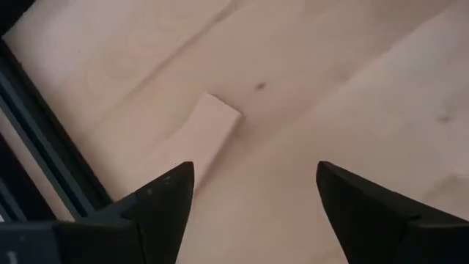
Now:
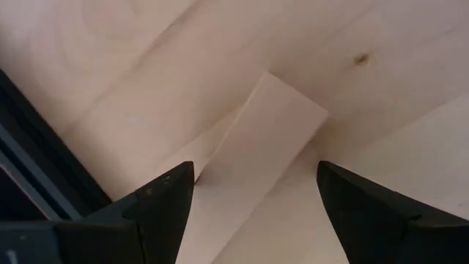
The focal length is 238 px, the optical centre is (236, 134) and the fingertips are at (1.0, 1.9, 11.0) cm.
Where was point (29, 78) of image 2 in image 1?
[60, 103]
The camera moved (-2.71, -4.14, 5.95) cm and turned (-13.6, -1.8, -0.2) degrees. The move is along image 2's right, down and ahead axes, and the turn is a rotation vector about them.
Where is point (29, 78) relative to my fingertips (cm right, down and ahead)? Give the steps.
In image 1: (60, 103)
Lens distortion: small
Corrected for the turn = (60, 103) rotated by (13.6, 1.8, 0.2) degrees = (61, 43)
Shift in y = 43 - 78 = -35 px
Pixels from centre = 43 - 134 = -91 px
Depth = (focal length * move down - pixels from centre * move ahead) / shift = (238 * (-4.14) - (-91) * 5.95) / (-35) = (-985.32 - (-541.45)) / (-35) = -443.87 / (-35) = 12.7 cm
Right of the camera ~ -11.2 cm
Down from the camera ~ -3.0 cm
Offset = (right, down, depth) - fingertips = (-11.2, -3.0, 12.7) - (1.0, 1.9, 11.0) = (-12.2, -4.9, 1.7) cm
Between the fingers? no
